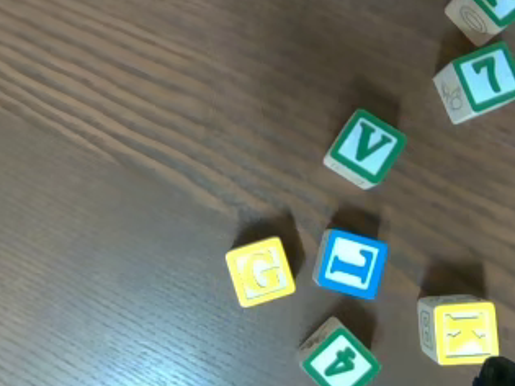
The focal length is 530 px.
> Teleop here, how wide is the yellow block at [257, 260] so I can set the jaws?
About 1.2 inches, judging by the image.
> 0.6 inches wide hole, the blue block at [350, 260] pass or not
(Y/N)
N.
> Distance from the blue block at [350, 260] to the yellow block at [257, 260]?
Close to 1.9 inches.
